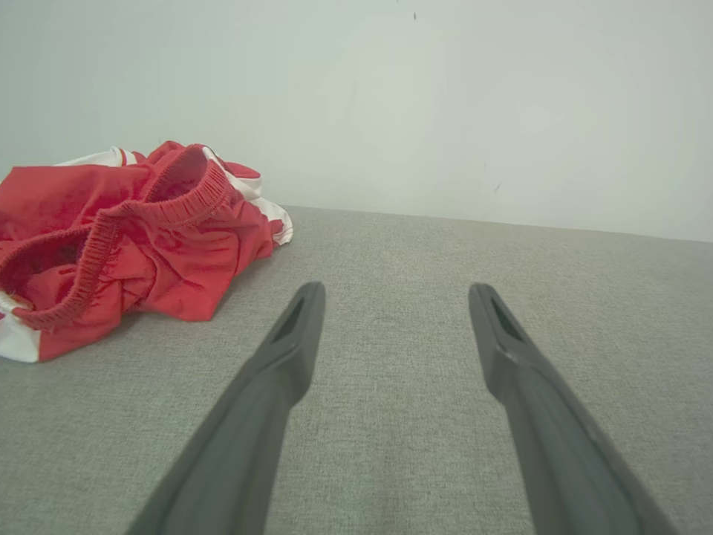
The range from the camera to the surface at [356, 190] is 26.1 in.
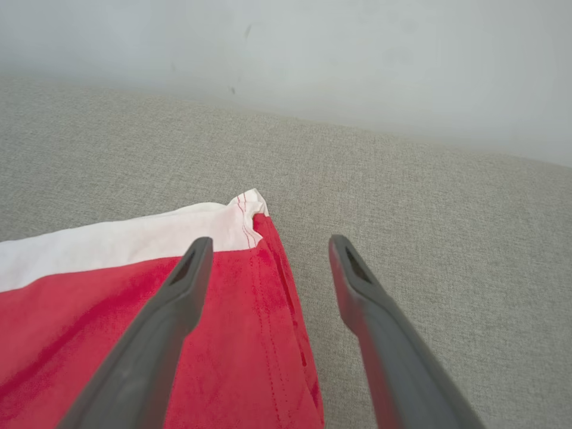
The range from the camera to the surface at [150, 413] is 2.2 in.
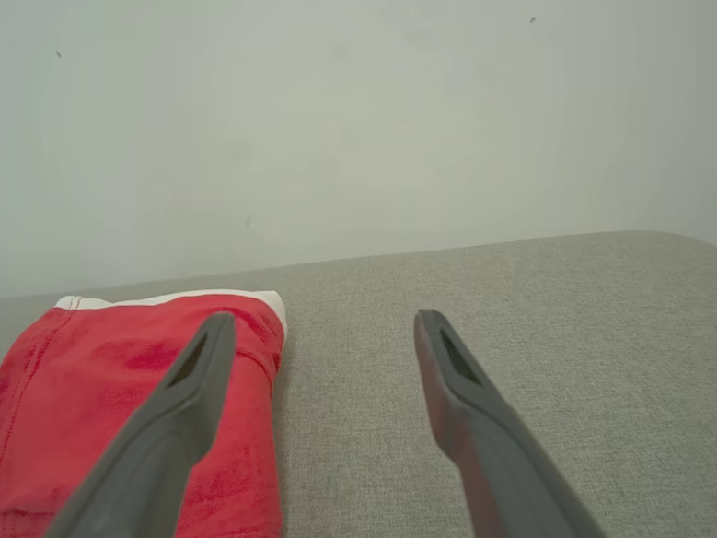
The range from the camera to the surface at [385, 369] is 11.1 in.
